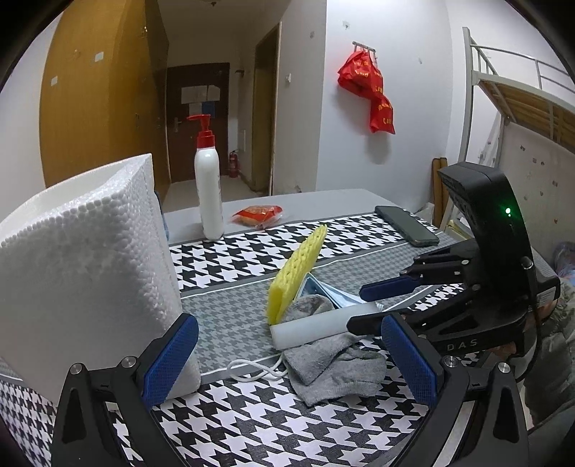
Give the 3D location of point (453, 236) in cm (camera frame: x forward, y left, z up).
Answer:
(113.8, -105.9, 8.7)

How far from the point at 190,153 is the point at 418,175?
3.347m

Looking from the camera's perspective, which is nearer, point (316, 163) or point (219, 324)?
point (219, 324)

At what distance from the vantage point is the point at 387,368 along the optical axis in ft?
0.560

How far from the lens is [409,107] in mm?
1334

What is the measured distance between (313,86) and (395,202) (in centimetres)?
120.7

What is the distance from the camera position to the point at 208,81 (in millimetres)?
2640

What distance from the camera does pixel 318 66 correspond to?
1.033 meters

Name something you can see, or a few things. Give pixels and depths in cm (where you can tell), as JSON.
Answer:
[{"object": "crumpled grey knit sock", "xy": [331, 366], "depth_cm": 16.9}, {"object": "beaded white styrofoam box", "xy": [83, 269]}, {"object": "smooth white pump bottle", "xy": [208, 190], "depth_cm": 30.3}]

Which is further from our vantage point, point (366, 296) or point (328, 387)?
point (366, 296)

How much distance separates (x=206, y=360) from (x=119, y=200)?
0.530ft

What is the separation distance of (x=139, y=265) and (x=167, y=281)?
65 mm

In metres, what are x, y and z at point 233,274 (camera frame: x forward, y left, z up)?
(0.280, 0.072, -0.031)

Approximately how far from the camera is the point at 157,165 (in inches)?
88.29

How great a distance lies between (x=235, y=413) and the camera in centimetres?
13.4

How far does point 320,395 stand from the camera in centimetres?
14.7

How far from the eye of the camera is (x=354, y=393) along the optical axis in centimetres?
14.7

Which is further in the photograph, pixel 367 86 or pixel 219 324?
pixel 367 86
